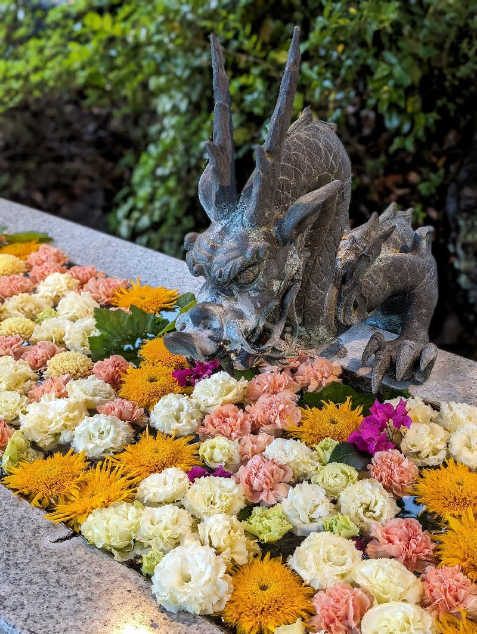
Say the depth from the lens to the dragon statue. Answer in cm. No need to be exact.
Around 105 cm
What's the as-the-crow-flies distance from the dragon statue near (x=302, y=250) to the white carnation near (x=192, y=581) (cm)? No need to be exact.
Around 34 cm
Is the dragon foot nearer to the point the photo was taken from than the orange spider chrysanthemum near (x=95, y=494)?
No
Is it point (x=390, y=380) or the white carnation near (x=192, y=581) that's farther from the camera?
Point (x=390, y=380)
